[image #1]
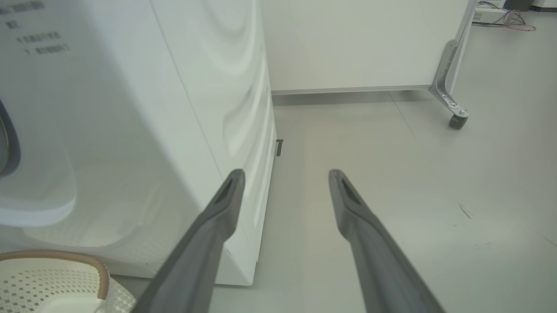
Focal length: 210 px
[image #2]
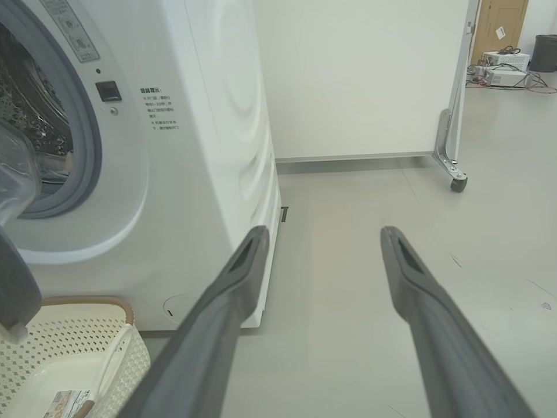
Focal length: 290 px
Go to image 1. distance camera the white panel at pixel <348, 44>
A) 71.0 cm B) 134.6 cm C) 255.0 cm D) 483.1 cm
A

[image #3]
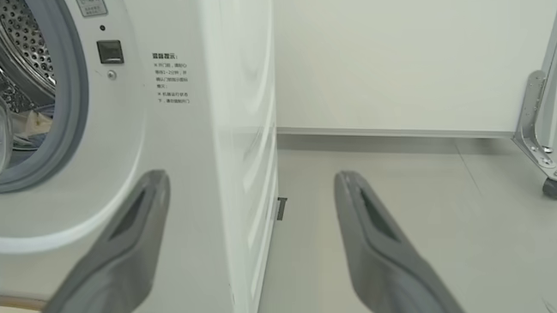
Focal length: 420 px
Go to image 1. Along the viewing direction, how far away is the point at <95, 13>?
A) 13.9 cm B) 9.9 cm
B

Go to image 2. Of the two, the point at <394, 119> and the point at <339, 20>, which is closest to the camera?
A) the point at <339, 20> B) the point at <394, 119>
A

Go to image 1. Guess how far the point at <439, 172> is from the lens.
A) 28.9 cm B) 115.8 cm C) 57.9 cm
C

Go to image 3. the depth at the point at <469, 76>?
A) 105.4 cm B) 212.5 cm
A

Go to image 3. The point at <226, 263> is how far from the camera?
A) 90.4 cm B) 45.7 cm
B

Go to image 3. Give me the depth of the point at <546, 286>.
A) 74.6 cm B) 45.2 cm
A

